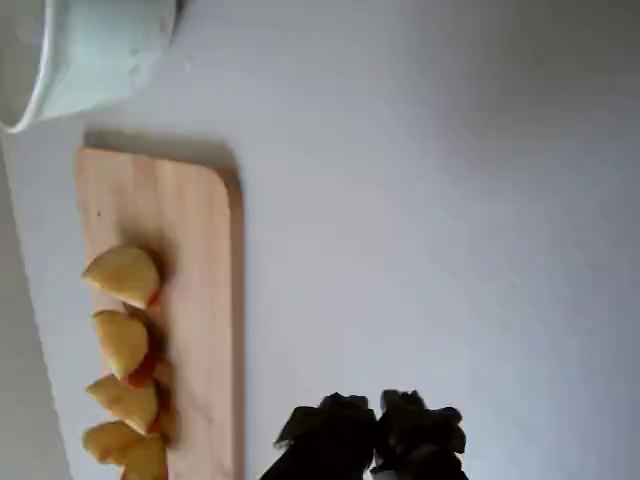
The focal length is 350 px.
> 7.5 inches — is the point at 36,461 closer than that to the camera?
No.
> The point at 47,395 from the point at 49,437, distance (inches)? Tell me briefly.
Around 2.4 inches, point to point.
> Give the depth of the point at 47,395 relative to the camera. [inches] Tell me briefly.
Around 15.4 inches.
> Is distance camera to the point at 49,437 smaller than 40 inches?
Yes.
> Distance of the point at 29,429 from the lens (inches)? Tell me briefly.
Approximately 15.7 inches.
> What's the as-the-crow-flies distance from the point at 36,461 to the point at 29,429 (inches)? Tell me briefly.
About 1.8 inches, straight-line.
